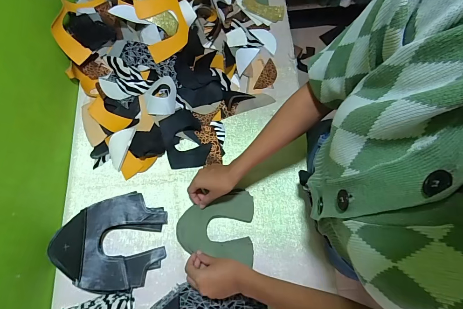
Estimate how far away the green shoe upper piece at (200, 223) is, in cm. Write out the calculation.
Endpoints: (177, 221), (251, 221)
Actual size: about 16.4 cm
Apparent size = 251 - 177 = 74 px
Focal length: about 270 px
Distance = focal length * actual size / apparent size = 270 * 16.4 / 74 = 59.8 cm
